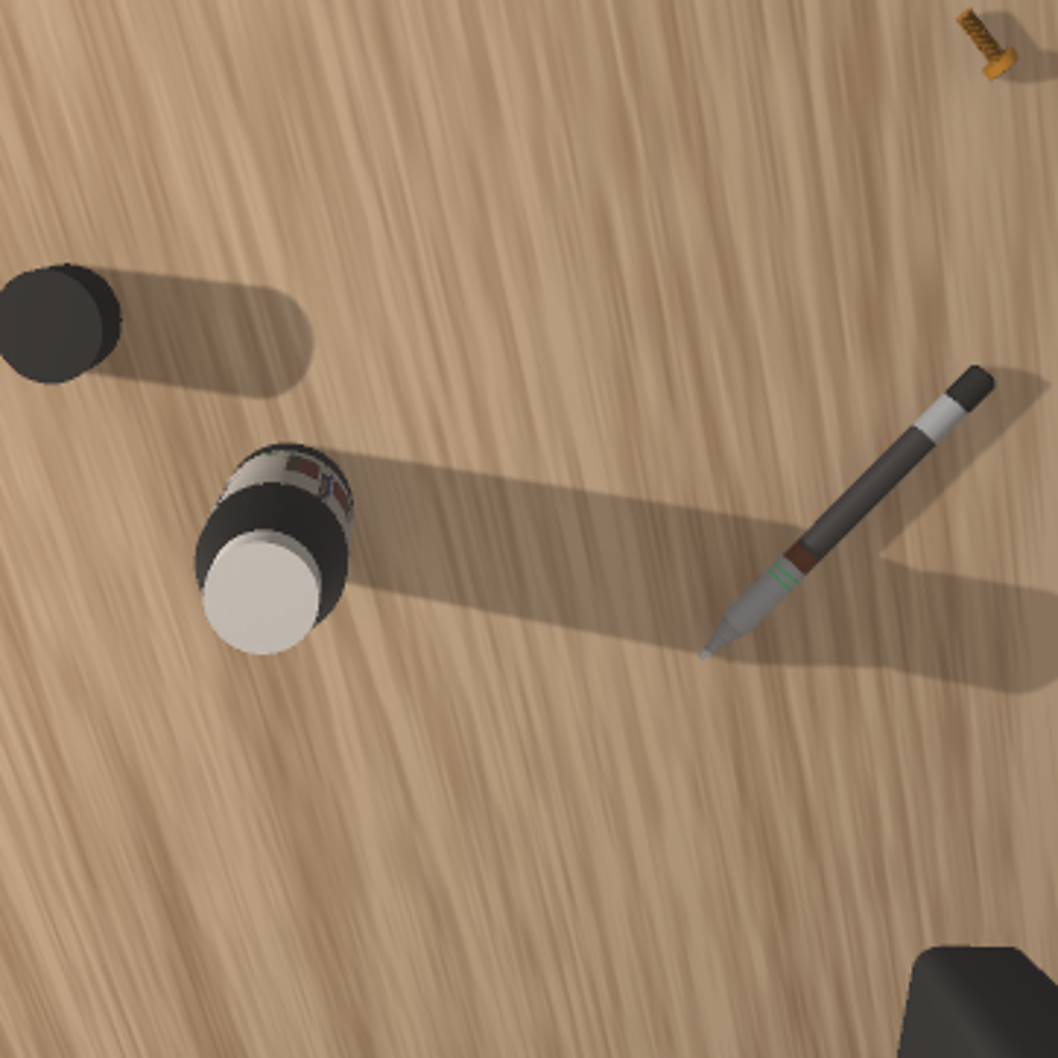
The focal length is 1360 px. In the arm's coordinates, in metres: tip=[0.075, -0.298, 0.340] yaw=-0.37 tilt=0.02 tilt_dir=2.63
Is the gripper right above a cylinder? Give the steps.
Cylinder: pixel (56, 322)
Spot straight below the gripper: (345, 401)
Error right in the picture ≈ -0.085 m
Error up in the picture ≈ 0.027 m
Picture right, in the arm's axes = (cos(yaw), sin(yaw)) = (cos(-0.37), sin(-0.37)) = (0.932, -0.362)
Picture up, in the arm's axes = (-sin(yaw), cos(yaw)) = (0.362, 0.932)
Move = error right × picture right + error up × picture up = -0.085 × (0.932, -0.362) + 0.027 × (0.362, 0.932) = (-0.069, 0.056) m
Goal = tip + move = (0.075, -0.298) + (-0.069, 0.056) = (0.006, -0.242) m
Distance to move = √((-0.069)² + 0.056²) = 0.089 m
Lined up (within 0.02 m)? 0.089 ≥ 0.02, so no
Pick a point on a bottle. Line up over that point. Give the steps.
Bottle: pixel (276, 547)
Spot straight below the gripper: (345, 401)
Error right in the picture ≈ -0.015 m
Error up in the picture ≈ -0.021 m
Picture right, in the arm's axes = (cos(yaw), sin(yaw)) = (cos(-0.37), sin(-0.37)) = (0.932, -0.362)
Picture up, in the arm's axes = (-sin(yaw), cos(yaw)) = (0.362, 0.932)
Move = error right × picture right + error up × picture up = -0.015 × (0.932, -0.362) + (-0.021) × (0.362, 0.932) = (-0.022, -0.014) m
Goal = tip + move = (0.075, -0.298) + (-0.022, -0.014) = (0.053, -0.312) m
Distance to move = √((-0.022)² + (-0.014)²) = 0.026 m
Lined up before the move (within 0.02 m)? 0.026 ≥ 0.02, so no
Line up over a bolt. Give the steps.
Bolt: pixel (986, 45)
Spot straight below the gripper: (345, 401)
Error right in the picture ≈ 0.184 m
Error up in the picture ≈ 0.104 m
Picture right, in the arm's axes = (cos(yaw), sin(yaw)) = (cos(-0.37), sin(-0.37)) = (0.932, -0.362)
Picture up, in the arm's axes = (-sin(yaw), cos(yaw)) = (0.362, 0.932)
Move = error right × picture right + error up × picture up = 0.184 × (0.932, -0.362) + 0.104 × (0.362, 0.932) = (0.209, 0.030) m
Goal = tip + move = (0.075, -0.298) + (0.209, 0.030) = (0.284, -0.268) m
Distance to move = √(0.209² + 0.030²) = 0.211 m
Lined up before the move (within 0.02 m)? 0.211 ≥ 0.02, so no
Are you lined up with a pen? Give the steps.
Pen: pixel (851, 507)
Spot straight below the gripper: (345, 401)
Error right in the picture ≈ 0.163 m
Error up in the picture ≈ -0.030 m
Picture right, in the arm's axes = (cos(yaw), sin(yaw)) = (cos(-0.37), sin(-0.37)) = (0.932, -0.362)
Picture up, in the arm's axes = (-sin(yaw), cos(yaw)) = (0.362, 0.932)
Move = error right × picture right + error up × picture up = 0.163 × (0.932, -0.362) + (-0.030) × (0.362, 0.932) = (0.141, -0.087) m
Goal = tip + move = (0.075, -0.298) + (0.141, -0.087) = (0.216, -0.385) m
Distance to move = √(0.141² + (-0.087)²) = 0.166 m
Lined up (within 0.02 m)? 0.166 ≥ 0.02, so no
